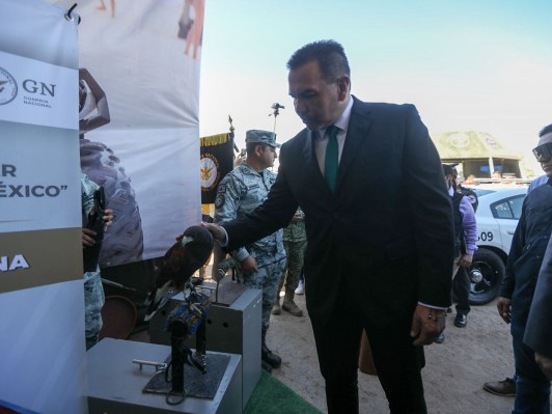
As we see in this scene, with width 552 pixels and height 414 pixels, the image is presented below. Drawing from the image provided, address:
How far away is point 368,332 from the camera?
153 cm

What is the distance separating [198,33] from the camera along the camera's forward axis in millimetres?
3271

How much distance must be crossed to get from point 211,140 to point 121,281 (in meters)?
1.99

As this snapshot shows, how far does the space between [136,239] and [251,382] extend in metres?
1.60

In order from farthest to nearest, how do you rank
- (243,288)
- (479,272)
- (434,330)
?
(479,272), (243,288), (434,330)

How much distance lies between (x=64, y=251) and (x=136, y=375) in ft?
2.75

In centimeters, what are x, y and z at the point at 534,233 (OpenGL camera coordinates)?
(156, -16, -197)

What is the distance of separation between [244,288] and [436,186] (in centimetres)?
177

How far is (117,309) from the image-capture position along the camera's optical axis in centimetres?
321

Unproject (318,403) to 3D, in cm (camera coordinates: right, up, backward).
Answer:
(32, -150, -252)

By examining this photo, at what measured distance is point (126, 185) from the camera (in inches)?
115

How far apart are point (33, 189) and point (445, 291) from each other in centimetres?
158

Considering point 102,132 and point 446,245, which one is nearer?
point 446,245

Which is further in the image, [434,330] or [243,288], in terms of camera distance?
[243,288]

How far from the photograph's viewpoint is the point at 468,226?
3748mm

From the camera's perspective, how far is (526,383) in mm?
1939

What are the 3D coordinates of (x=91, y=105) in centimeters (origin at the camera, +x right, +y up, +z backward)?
(-145, 80, -262)

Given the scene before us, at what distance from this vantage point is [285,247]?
159 inches

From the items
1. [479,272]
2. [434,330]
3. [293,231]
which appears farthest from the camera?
[479,272]

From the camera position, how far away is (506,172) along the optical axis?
2217 centimetres

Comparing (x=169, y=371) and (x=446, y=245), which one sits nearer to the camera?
(x=446, y=245)

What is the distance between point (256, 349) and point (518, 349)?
68.8 inches

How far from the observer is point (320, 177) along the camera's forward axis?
5.05ft
